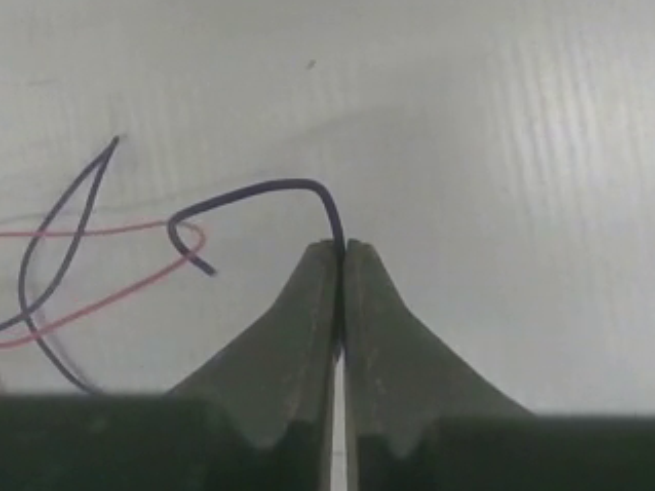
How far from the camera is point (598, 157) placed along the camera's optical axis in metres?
0.241

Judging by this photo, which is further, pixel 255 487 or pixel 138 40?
pixel 138 40

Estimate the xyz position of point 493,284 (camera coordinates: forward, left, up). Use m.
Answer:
(0.251, -0.052, -0.012)

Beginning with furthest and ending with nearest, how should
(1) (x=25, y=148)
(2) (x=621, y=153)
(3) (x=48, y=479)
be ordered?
(1) (x=25, y=148) → (2) (x=621, y=153) → (3) (x=48, y=479)

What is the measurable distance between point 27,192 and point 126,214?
3.5 cm

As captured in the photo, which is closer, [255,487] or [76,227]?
[255,487]

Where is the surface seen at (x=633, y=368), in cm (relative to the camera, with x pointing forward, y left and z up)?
(25.1, -9.6, -3.8)

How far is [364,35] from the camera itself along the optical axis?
0.797ft

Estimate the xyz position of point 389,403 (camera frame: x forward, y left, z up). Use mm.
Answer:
(79, -6, -15)

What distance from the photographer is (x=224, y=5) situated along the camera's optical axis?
246mm

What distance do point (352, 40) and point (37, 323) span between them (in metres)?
0.142

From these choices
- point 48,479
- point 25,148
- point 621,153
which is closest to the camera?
point 48,479

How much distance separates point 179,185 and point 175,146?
0.042 feet

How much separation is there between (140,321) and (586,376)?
0.145m

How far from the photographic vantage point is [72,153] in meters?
0.261

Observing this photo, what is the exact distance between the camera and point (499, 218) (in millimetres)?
248

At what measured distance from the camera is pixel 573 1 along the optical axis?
0.766 feet

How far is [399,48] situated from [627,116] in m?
0.073

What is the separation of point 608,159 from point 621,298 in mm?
44

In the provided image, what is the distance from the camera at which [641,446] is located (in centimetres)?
3.2

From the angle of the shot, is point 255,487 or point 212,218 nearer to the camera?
point 255,487

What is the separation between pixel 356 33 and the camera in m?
0.243

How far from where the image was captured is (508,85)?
0.788 feet
